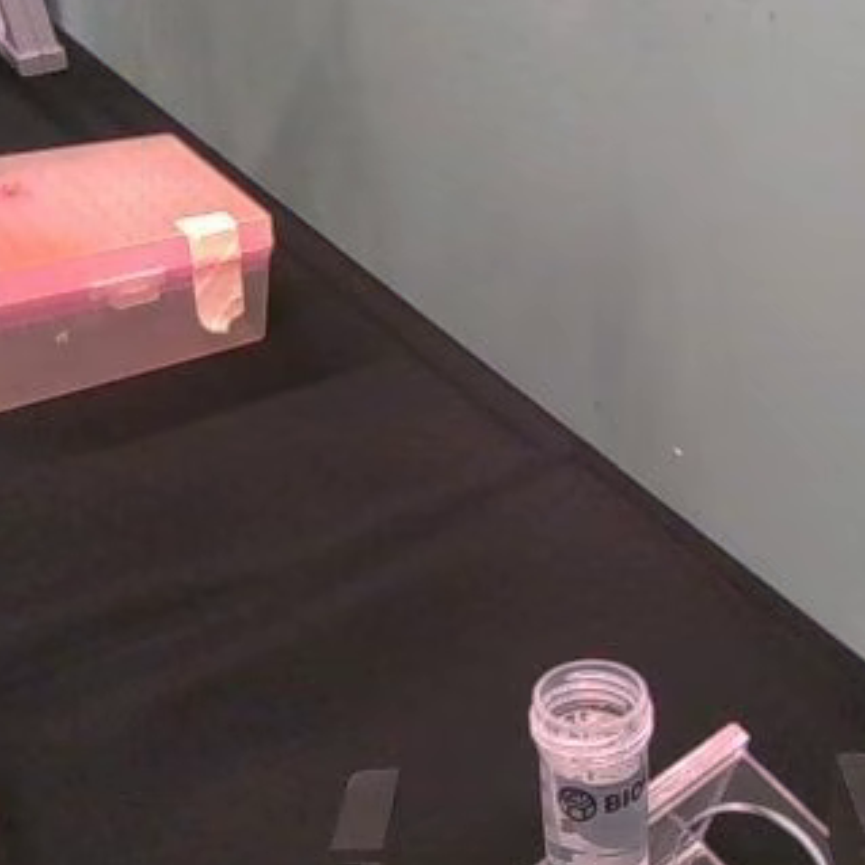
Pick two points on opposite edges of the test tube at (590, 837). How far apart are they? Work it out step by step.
Physical size ≈ 1.5 cm
Edges: (546, 837), (646, 837)
Size in the image = 646 - 546 = 100 px
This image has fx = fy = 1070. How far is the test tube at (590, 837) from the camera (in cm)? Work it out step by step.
Depth = focal length * physical size / size in the image = 1070 * 1.5 / 100 = 16.1 cm
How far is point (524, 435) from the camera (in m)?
0.406
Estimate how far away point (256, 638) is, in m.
0.308
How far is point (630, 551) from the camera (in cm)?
36.3
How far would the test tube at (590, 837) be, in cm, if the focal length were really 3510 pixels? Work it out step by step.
Depth = focal length * physical size / size in the image = 3510 * 1.5 / 100 = 52.6 cm
